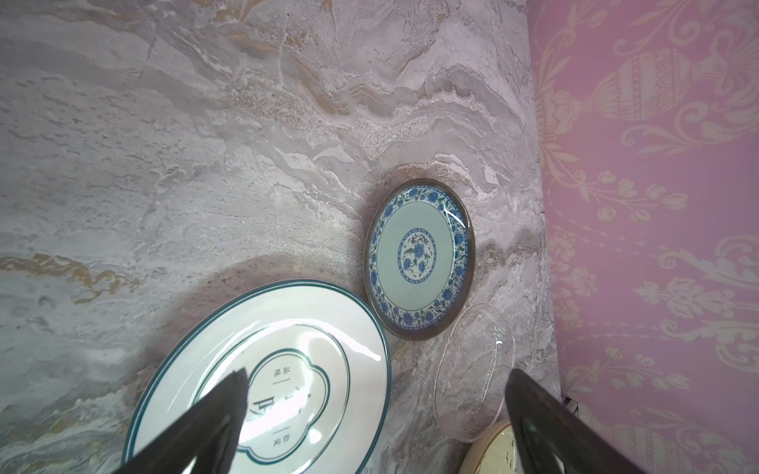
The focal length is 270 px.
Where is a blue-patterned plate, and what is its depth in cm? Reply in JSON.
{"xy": [420, 241], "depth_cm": 28.2}
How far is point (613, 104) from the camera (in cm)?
39.0
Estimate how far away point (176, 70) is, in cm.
16.6
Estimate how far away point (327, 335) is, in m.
0.22
